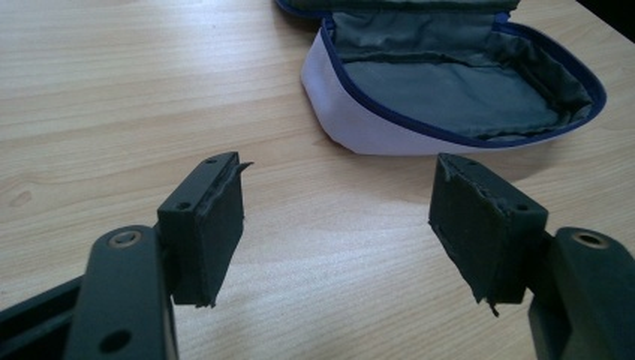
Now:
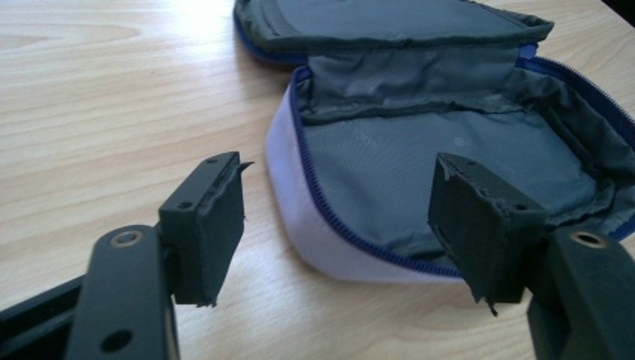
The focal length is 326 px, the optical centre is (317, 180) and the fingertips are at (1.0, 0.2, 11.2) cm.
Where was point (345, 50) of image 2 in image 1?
[360, 9]
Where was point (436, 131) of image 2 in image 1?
[431, 74]
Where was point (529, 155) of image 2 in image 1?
[504, 94]
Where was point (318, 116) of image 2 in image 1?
[341, 55]
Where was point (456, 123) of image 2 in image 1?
[446, 70]
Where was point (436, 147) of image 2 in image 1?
[431, 85]
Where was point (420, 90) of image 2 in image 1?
[417, 46]
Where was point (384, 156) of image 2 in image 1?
[392, 88]
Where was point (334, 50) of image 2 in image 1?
[352, 8]
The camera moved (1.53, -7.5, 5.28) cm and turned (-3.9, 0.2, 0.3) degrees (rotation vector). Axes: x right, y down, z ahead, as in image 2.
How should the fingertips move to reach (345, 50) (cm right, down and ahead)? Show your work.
Match in image 1: (360, 9)
Lens distortion: small
With the camera's turn undone = (360, 9) rotated by (3.9, -0.2, -0.3) degrees = (360, -21)
Shift in y = -21 − 50 = -71 px
Pixels from centre = -21 − 180 = -201 px
Depth = (focal length × move down − pixels from centre × move ahead) ÷ shift = (326 × (-7.5) − (-201) × 5.28) ÷ (-71) = (-2445 − (-1061.28)) ÷ (-71) = -1383.72 ÷ (-71) = 19.5 cm
Right of the camera = (x − centre x) × depth ÷ focal length = (345 − 317) × 19.5 ÷ 326 = 1.7 cm
Down from the camera = (y − centre y) × depth ÷ focal length = (50 − 180) × 19.5 ÷ 326 = -7.8 cm
From the fingertips = (right, down, depth) − fingertips = (1.7, -7.8, 19.5) − (1.0, 0.2, 11.2) = (0.7, -8.0, 8.3) cm
Between the fingers? no
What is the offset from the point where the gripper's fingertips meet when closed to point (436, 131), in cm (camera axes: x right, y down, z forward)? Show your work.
Match in image 1: (431, 74)
Lens distortion: small
With the camera's turn undone = (431, 74) rotated by (3.9, -0.2, -0.3) degrees = (432, 48)
Shift in y = 48 − 131 = -83 px
Pixels from centre = 48 − 180 = -132 px
Depth = (focal length × move down − pixels from centre × move ahead) ÷ shift = (326 × (-7.5) − (-132) × 5.28) ÷ (-83) = (-2445 − (-696.96)) ÷ (-83) = -1748.04 ÷ (-83) = 21.1 cm
Right of the camera = (x − centre x) × depth ÷ focal length = (436 − 317) × 21.1 ÷ 326 = 7.7 cm
Down from the camera = (y − centre y) × depth ÷ focal length = (131 − 180) × 21.1 ÷ 326 = -3.2 cm
From the fingertips = (right, down, depth) − fingertips = (7.7, -3.2, 21.1) − (1.0, 0.2, 11.2) = (6.7, -3.4, 9.9) cm
Between the fingers? no
